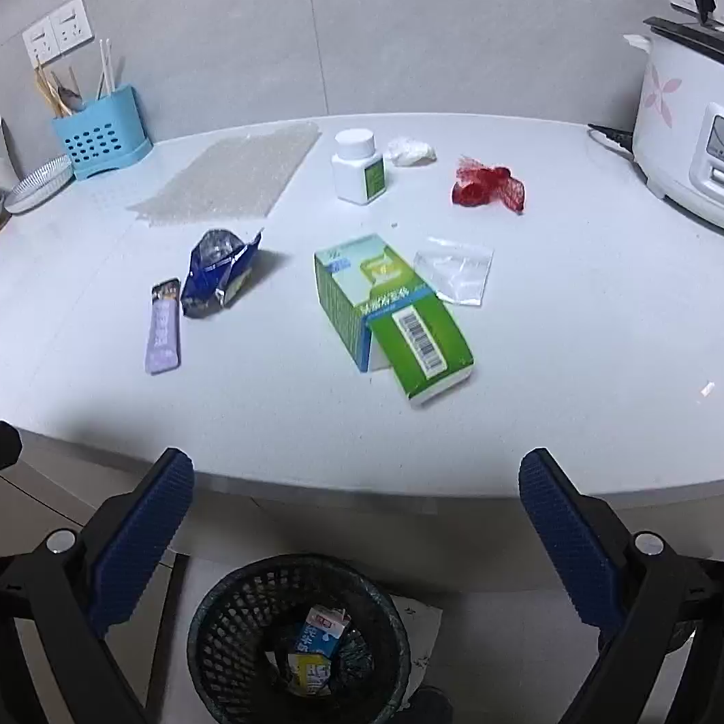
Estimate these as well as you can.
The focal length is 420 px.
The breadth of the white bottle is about 5 centimetres.
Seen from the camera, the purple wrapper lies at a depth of 31 centimetres.
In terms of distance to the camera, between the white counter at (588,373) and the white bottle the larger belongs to the white bottle.
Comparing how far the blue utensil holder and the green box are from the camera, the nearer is the green box.
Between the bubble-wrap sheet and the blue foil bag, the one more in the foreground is the blue foil bag.
